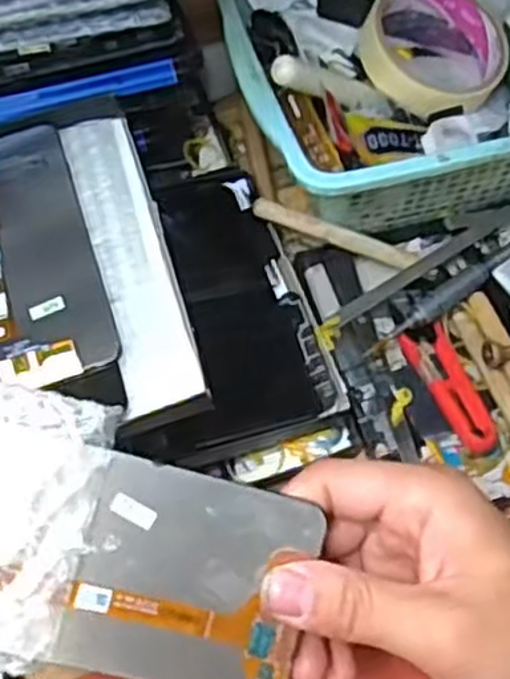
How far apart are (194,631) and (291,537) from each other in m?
0.046

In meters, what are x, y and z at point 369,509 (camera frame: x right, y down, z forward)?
(0.041, 0.061, 0.311)

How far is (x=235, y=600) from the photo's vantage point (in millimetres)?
301

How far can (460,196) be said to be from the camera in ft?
1.610

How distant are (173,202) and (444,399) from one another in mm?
185

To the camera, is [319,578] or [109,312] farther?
[109,312]

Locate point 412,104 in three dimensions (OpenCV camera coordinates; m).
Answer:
(0.091, -0.135, 0.495)

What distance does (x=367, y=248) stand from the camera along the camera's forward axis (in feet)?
1.570

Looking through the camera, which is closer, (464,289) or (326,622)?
(326,622)

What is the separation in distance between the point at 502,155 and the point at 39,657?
12.89 inches

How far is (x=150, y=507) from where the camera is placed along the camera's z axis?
298 millimetres

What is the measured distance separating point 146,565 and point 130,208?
0.194 m

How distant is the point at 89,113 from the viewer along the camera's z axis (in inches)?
18.22

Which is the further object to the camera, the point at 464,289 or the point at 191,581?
the point at 464,289

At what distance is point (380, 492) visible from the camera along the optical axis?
30.8cm

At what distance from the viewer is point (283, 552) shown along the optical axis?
0.305 metres

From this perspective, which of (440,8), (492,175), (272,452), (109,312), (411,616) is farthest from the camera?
(440,8)

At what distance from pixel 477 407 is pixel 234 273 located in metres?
0.146

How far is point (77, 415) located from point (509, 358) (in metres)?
0.237

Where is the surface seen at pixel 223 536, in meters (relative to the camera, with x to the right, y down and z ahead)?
(-0.011, 0.068, 0.302)

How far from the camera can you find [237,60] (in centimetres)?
48.8

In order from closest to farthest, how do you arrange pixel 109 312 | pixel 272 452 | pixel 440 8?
pixel 109 312
pixel 272 452
pixel 440 8

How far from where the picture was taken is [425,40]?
1.780ft
